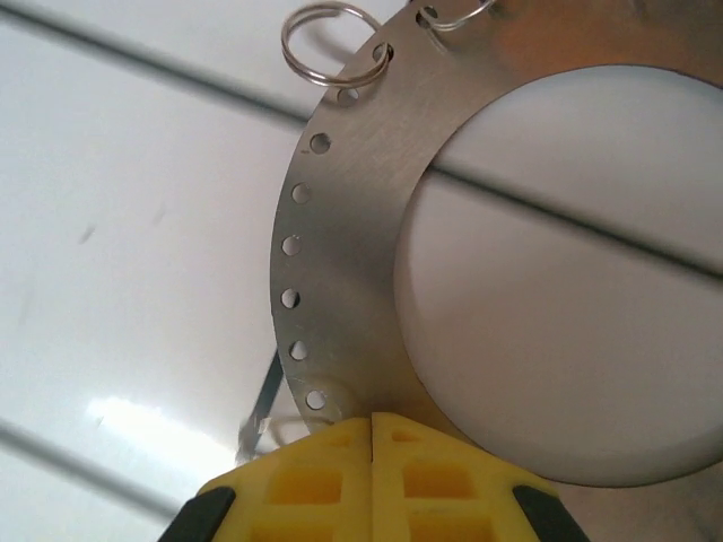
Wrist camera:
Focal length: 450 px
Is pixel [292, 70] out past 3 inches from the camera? Yep.
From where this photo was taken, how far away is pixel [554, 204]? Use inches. 3.7 inches.
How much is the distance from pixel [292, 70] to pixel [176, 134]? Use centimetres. 3.1 centimetres.
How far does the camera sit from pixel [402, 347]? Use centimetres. 9.7 centimetres.
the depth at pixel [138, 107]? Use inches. 4.1 inches.
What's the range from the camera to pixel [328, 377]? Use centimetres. 9.9 centimetres.
